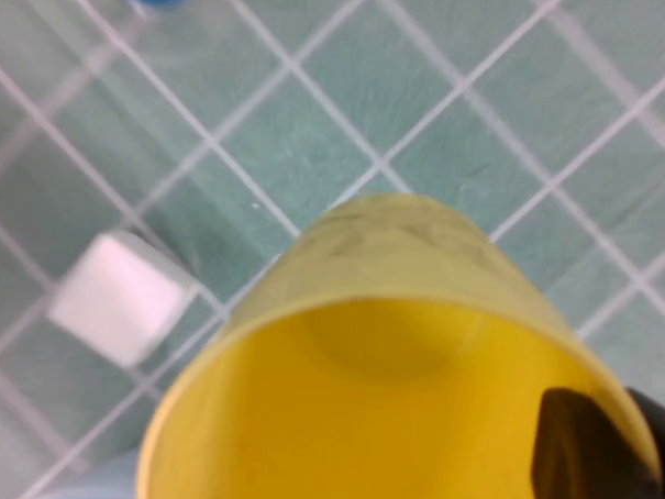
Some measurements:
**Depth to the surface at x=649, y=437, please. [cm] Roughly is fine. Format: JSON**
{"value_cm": 9}

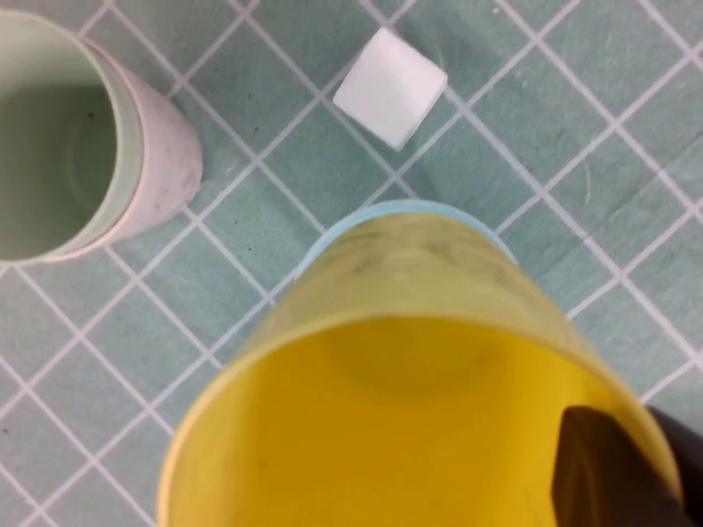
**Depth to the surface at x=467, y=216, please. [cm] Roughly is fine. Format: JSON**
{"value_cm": 32}

